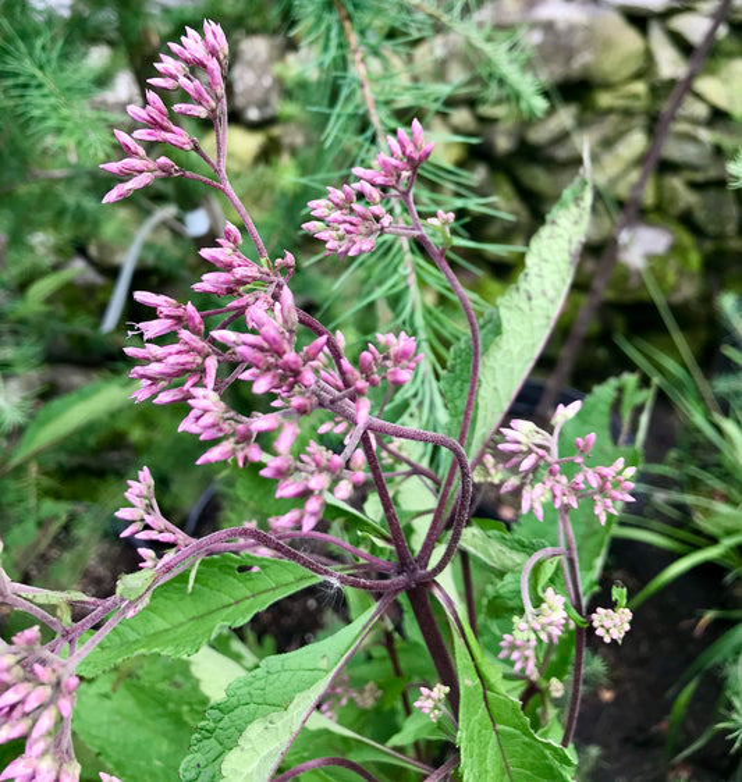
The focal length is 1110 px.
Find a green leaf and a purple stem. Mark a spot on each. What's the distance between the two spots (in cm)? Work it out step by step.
Green leaf: at (531, 308), depth: about 43.4 cm
Purple stem: at (474, 374), depth: about 38.3 cm
Difference across the image: about 3.8 cm
Depth difference = 43.4 - 38.3 = 5.1 cm
Total distance = sqrt(difference across the image^2 + depth difference^2) = sqrt(3.8^2 + 5.1^2) = 6.4 cm
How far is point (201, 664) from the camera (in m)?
0.449
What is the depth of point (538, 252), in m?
0.436
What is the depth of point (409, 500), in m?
0.473
